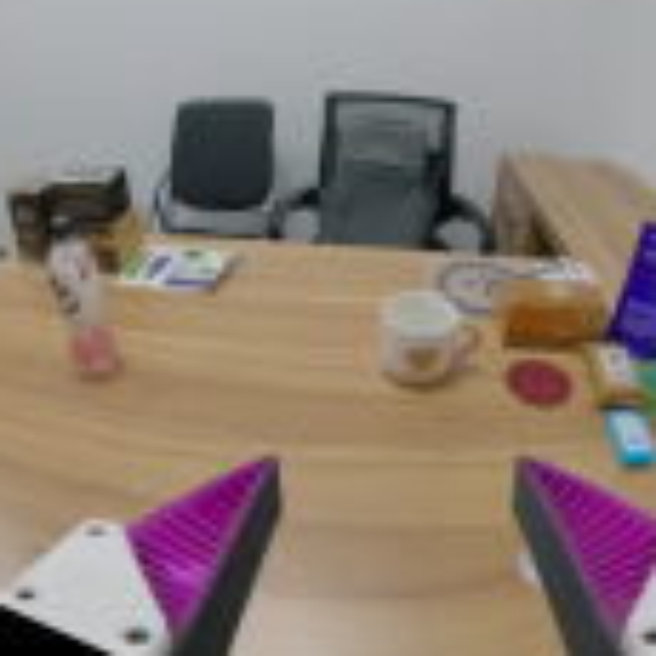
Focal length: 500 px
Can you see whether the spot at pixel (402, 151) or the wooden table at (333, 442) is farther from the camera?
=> The spot at pixel (402, 151) is the farther one.
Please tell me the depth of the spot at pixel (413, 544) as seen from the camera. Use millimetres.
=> Around 430 mm.
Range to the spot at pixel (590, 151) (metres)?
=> I'd say 1.720 m.
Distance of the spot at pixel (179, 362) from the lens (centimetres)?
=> Looks like 64.2 cm.
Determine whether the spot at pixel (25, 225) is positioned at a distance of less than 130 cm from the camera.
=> yes
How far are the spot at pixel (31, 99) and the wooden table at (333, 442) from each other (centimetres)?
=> Looks like 222.0 cm.
